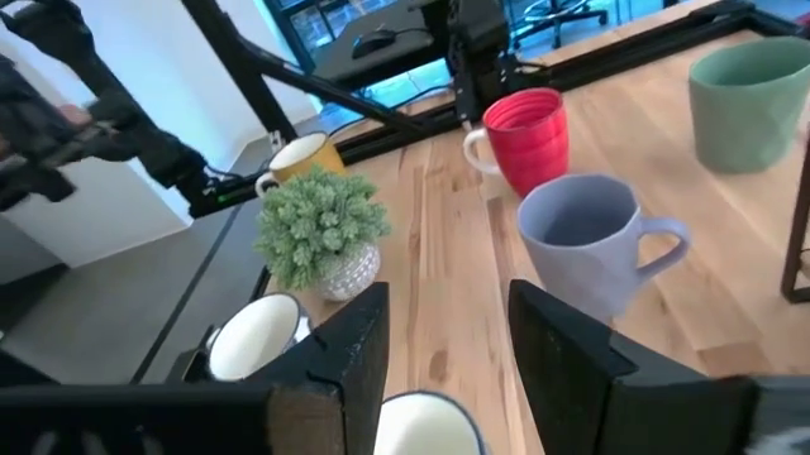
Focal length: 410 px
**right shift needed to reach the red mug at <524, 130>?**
yes

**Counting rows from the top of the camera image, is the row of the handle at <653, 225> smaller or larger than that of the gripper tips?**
smaller

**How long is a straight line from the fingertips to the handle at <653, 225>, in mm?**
approx. 240 millimetres

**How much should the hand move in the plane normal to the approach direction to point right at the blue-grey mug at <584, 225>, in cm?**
13.7 centimetres right, 6.6 centimetres down

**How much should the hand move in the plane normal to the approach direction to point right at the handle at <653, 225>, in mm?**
159 millimetres right, 43 millimetres down

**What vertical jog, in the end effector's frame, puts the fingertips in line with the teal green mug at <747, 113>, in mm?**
25 millimetres up

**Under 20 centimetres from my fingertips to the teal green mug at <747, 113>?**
no

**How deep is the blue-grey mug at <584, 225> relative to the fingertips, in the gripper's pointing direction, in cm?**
approx. 23.7 centimetres

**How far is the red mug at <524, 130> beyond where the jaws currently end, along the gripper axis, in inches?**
approx. 13.0 inches

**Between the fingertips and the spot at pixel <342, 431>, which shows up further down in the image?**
the spot at pixel <342, 431>

